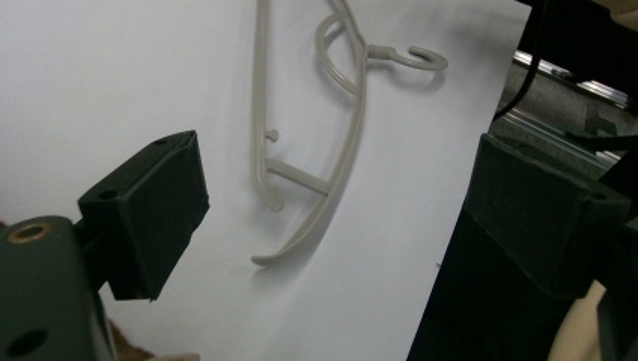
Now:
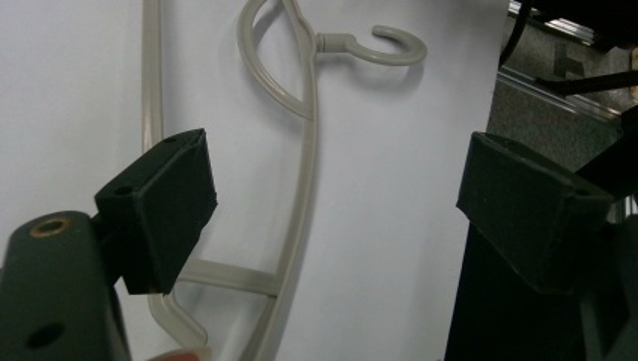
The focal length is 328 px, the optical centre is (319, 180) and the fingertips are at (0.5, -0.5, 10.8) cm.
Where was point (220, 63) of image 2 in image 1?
[300, 57]
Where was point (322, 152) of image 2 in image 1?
[366, 120]
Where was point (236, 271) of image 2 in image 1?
[304, 174]
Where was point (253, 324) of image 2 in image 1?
[309, 212]
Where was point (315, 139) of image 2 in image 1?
[362, 110]
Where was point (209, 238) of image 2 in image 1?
[287, 156]
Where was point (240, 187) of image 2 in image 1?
[306, 134]
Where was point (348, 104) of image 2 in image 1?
[386, 94]
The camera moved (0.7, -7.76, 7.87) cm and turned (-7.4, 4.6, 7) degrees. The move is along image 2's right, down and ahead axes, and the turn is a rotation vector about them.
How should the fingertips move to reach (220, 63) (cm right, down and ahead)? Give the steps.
Same point in image 1: (300, 57)
Lens distortion: small
With the camera's turn undone = (300, 57) rotated by (7.4, -4.6, -7) degrees = (253, 10)
Shift in y = 10 - 63 = -53 px
Pixels from centre = 10 - 180 = -170 px
Depth = (focal length × move down - pixels from centre × move ahead) / shift = (328 × (-7.76) - (-170) × 7.87) / (-53) = (-2545.28 - (-1337.9)) / (-53) = -1207.38 / (-53) = 22.8 cm
Right of the camera = (x - centre x) × depth / focal length = (220 - 319) × 22.8 / 328 = -6.9 cm
Down from the camera = (y - centre y) × depth / focal length = (63 - 180) × 22.8 / 328 = -8.1 cm
Offset = (right, down, depth) - fingertips = (-6.9, -8.1, 22.8) - (0.5, -0.5, 10.8) = (-7.4, -7.6, 12.0) cm
Between the fingers? no
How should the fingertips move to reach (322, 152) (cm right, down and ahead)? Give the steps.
Same point in image 1: (366, 120)
Lens distortion: small
With the camera's turn undone = (366, 120) rotated by (7.4, -4.6, -7) degrees = (330, 72)
Shift in y = 72 - 152 = -80 px
Pixels from centre = 72 - 180 = -108 px
Depth = (focal length × move down - pixels from centre × move ahead) / shift = (328 × (-7.76) - (-108) × 7.87) / (-80) = (-2545.28 - (-849.96)) / (-80) = -1695.32 / (-80) = 21.2 cm
Right of the camera = (x - centre x) × depth / focal length = (322 - 319) × 21.2 / 328 = 0.2 cm
Down from the camera = (y - centre y) × depth / focal length = (152 - 180) × 21.2 / 328 = -1.8 cm
Offset = (right, down, depth) - fingertips = (0.2, -1.8, 21.2) - (0.5, -0.5, 10.8) = (-0.3, -1.3, 10.4) cm
Between the fingers? no
